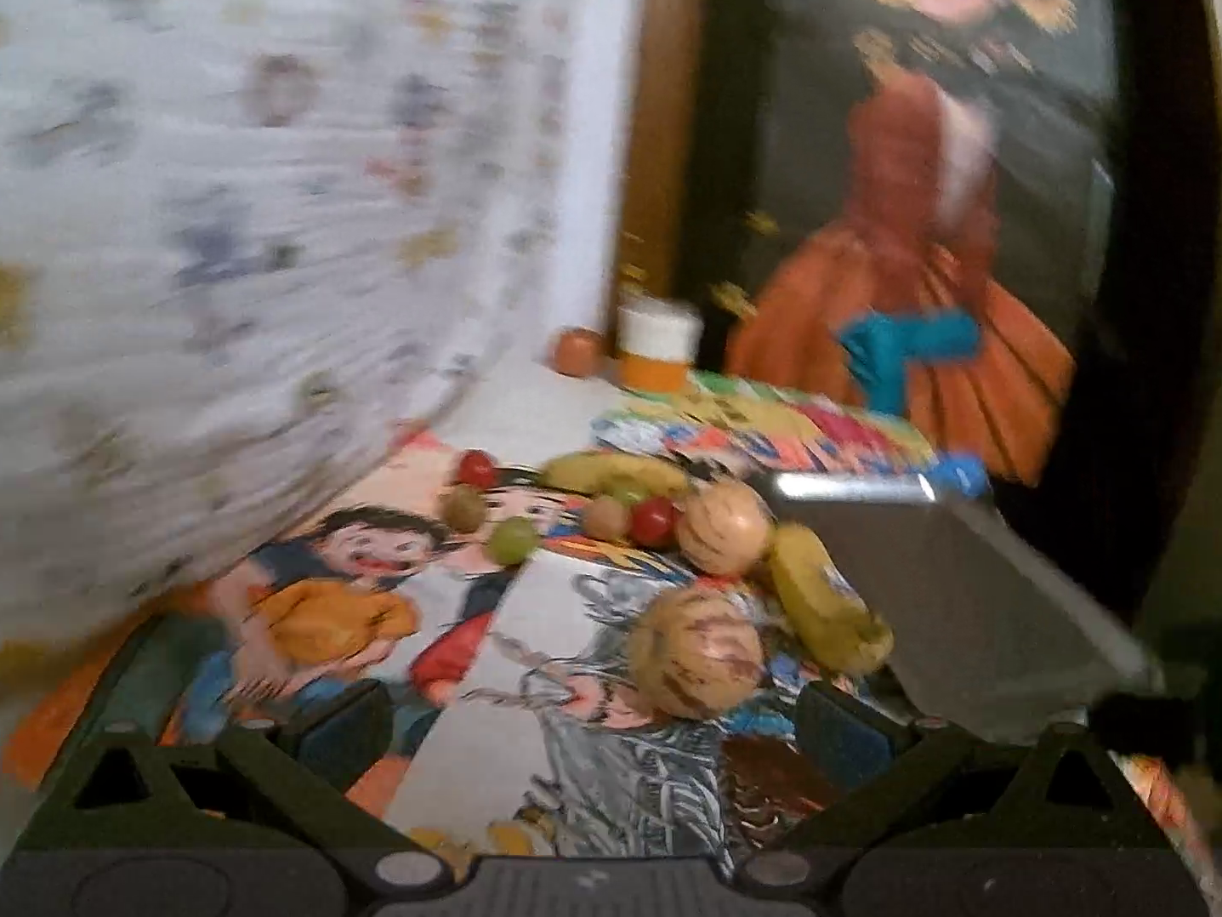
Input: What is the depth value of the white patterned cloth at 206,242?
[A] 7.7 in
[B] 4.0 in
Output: A
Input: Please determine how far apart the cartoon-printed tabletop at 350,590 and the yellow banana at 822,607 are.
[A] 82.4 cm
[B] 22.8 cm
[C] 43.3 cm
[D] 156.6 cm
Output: B
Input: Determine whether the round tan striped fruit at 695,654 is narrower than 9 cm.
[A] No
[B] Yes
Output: B
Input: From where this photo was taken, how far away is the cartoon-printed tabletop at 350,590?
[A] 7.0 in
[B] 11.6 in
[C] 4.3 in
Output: B
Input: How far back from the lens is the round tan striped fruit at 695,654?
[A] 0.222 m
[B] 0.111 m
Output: A
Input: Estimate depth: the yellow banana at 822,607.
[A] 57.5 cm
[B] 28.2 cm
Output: B
